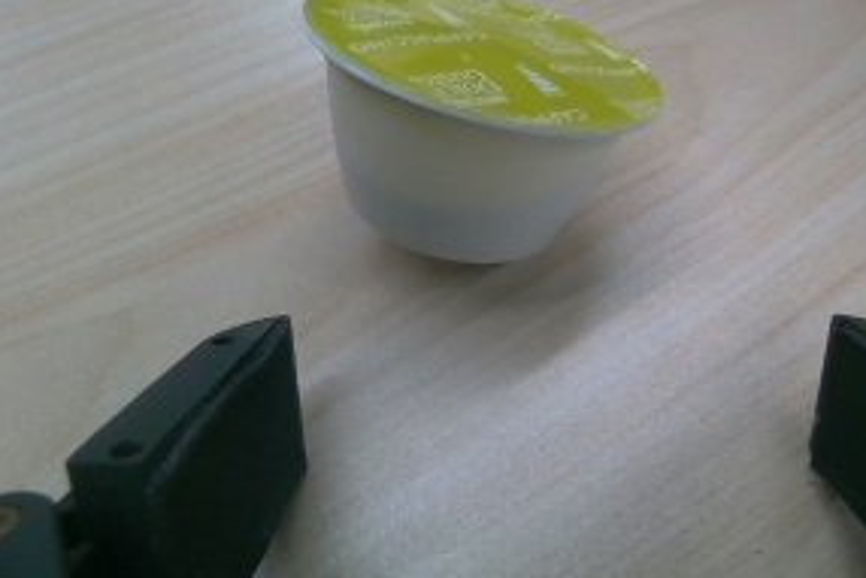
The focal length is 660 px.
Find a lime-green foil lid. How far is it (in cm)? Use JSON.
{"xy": [452, 46], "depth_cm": 9.1}
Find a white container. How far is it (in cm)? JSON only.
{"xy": [473, 149], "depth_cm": 8.5}
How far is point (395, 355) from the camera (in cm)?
11.1
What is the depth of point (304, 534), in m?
0.097
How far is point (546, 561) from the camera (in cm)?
9.5
